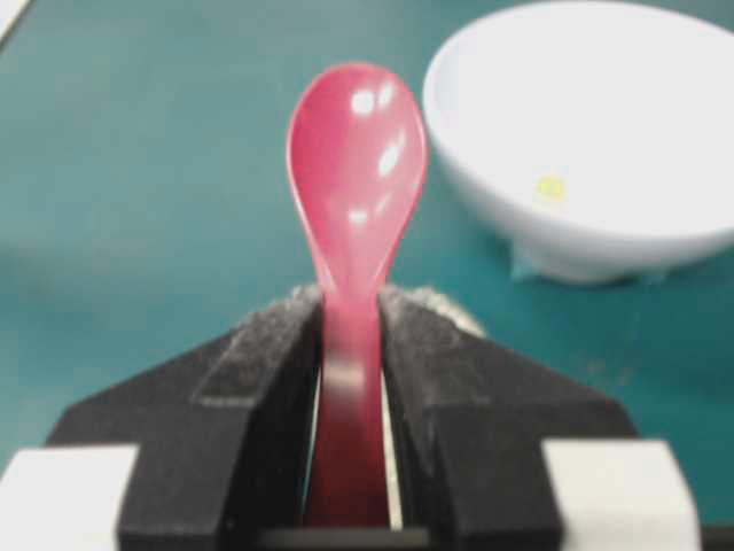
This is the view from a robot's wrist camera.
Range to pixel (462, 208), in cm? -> Pixel (462, 208) sits about 35.7 centimeters away.
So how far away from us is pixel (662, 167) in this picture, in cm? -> 35.4 centimeters or so.
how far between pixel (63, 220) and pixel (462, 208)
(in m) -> About 0.186 meters apart.
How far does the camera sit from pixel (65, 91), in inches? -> I'd estimate 16.5 inches.
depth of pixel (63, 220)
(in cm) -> Roughly 34.1 centimeters.
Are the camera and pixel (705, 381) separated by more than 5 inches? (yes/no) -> yes
